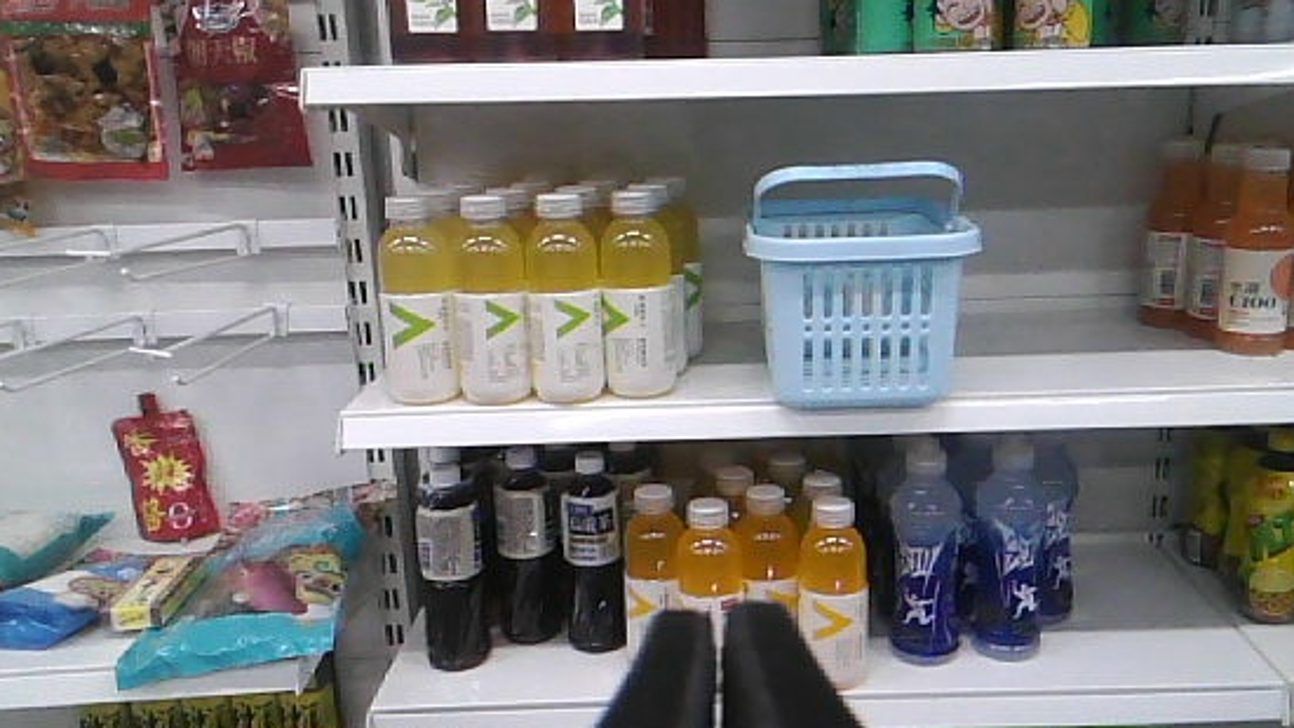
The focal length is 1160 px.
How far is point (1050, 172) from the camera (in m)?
1.32
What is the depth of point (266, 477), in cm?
138.9
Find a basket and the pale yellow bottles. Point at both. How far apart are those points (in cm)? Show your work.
Basket: pixel (858, 287), depth ≈ 96.0 cm
Pale yellow bottles: pixel (541, 294), depth ≈ 100.5 cm
Difference in the image plane ≈ 26.9 cm
Depth difference = 100.5 - 96.0 = 4.5 cm
Distance = √(difference in the image plane² + depth difference²) = √(26.9² + 4.5²) = 27.3 cm
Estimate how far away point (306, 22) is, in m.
1.26
